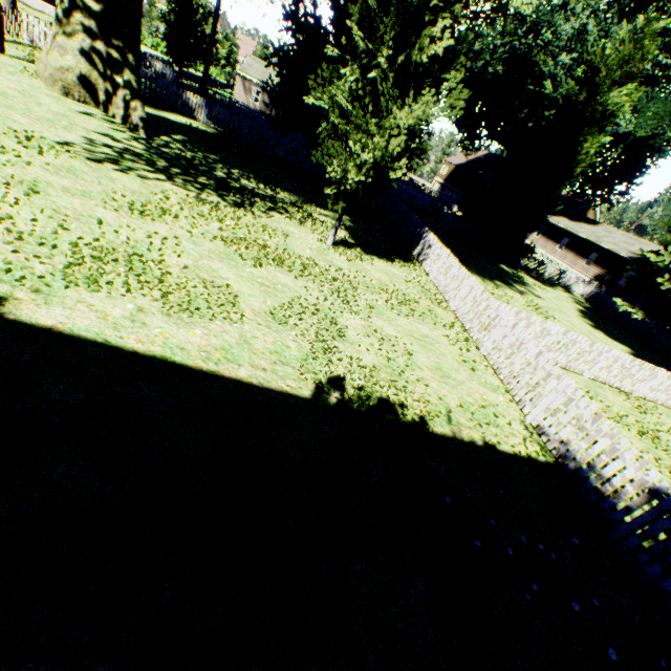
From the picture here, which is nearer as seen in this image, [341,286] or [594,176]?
[341,286]

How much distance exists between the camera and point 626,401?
1155 cm

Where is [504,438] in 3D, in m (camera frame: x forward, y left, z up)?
(6.55, -3.31, -2.02)

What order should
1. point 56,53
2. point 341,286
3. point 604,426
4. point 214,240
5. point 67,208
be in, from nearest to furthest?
1. point 604,426
2. point 67,208
3. point 214,240
4. point 341,286
5. point 56,53

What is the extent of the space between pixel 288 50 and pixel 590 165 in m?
37.5

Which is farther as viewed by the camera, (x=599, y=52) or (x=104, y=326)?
(x=599, y=52)

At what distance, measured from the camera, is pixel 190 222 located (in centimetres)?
841

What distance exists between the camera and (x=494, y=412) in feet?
23.2

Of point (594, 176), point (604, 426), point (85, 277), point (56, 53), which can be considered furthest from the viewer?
point (594, 176)

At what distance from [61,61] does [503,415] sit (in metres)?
18.8

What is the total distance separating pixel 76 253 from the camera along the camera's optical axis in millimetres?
5660

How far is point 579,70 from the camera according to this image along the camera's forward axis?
22.8 metres

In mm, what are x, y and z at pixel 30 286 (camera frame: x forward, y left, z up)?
(4637, 4209, 674)

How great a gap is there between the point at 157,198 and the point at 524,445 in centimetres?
1077

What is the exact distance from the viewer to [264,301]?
697cm

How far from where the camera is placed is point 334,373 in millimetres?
5977

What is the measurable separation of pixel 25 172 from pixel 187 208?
3267mm

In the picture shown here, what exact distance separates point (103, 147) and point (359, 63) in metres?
8.10

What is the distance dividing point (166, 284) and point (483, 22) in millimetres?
43091

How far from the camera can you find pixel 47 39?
1819cm

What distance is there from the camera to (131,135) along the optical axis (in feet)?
41.4

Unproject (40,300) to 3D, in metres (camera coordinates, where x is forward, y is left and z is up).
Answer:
(4.57, 4.02, 0.48)

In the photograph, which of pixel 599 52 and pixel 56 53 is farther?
pixel 599 52
